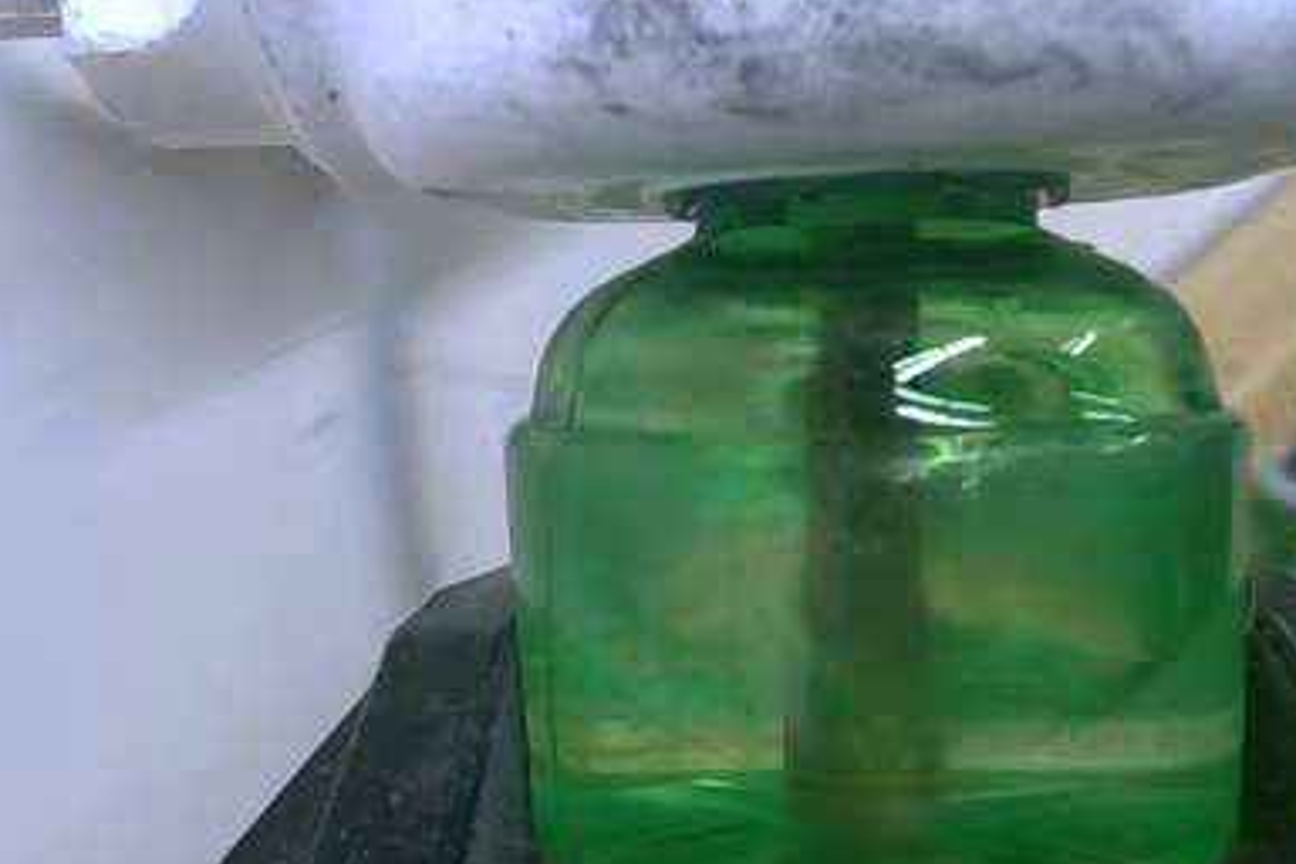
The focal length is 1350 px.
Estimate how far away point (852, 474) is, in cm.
6.2
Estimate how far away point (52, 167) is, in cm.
17.8
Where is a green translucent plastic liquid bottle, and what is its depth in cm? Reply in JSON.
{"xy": [875, 474], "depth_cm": 6.1}
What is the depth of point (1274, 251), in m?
0.502
